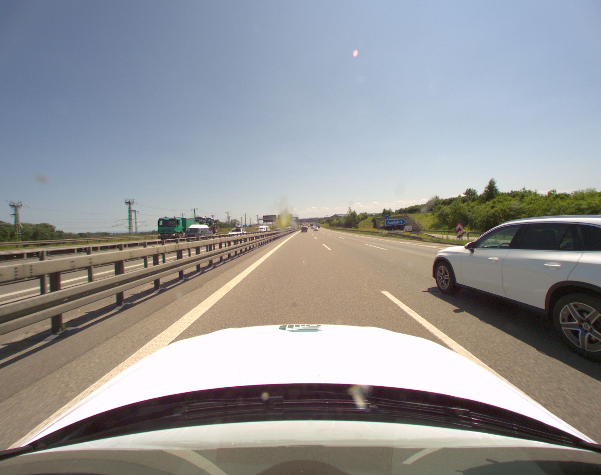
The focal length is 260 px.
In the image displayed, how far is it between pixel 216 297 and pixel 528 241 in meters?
5.76

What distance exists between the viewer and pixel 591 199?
84.2 feet

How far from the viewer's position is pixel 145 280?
17.4ft

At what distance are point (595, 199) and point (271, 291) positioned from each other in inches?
1416

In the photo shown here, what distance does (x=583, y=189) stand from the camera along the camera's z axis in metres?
31.5

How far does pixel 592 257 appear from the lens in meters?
2.99

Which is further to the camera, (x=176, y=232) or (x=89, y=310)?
(x=176, y=232)

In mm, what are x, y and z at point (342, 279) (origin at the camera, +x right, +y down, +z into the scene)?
(1196, 1186, 7415)

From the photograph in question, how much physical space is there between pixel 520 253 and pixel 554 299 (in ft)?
2.33

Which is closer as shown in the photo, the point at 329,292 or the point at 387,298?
the point at 387,298

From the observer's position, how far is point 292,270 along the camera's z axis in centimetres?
921

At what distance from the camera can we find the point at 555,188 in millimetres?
39837

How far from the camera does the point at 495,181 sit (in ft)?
176

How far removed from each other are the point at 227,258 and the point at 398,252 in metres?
9.74

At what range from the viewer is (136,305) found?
5198 mm

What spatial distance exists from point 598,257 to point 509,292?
4.31ft

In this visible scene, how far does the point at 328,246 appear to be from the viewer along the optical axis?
2004cm

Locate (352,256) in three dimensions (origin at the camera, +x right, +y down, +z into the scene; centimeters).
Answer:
(269, 94, 1353)

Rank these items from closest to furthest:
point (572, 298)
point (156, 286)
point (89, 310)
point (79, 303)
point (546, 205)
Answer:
1. point (572, 298)
2. point (79, 303)
3. point (89, 310)
4. point (156, 286)
5. point (546, 205)

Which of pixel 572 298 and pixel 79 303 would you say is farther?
pixel 79 303

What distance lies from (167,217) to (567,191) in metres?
54.3

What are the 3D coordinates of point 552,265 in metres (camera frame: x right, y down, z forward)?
(3.23, 0.35, 3.39)

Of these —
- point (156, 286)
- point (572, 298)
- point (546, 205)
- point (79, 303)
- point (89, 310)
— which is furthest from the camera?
point (546, 205)
